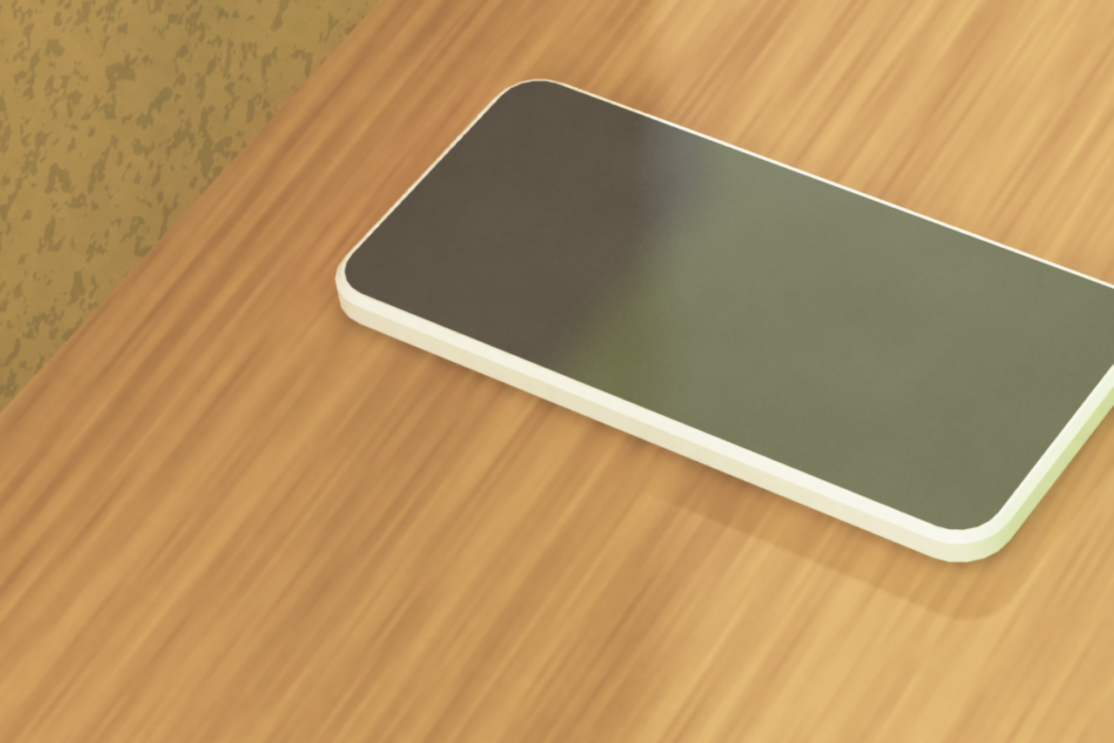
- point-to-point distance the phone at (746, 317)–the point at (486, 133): 7.9 centimeters.
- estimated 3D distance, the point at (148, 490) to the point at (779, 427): 12.3 centimeters.
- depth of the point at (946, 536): 82.3 centimeters.
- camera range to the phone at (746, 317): 86.8 centimeters.
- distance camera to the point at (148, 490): 86.5 centimeters.
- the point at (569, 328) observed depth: 87.1 centimeters.
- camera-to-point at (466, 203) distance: 90.0 centimeters.
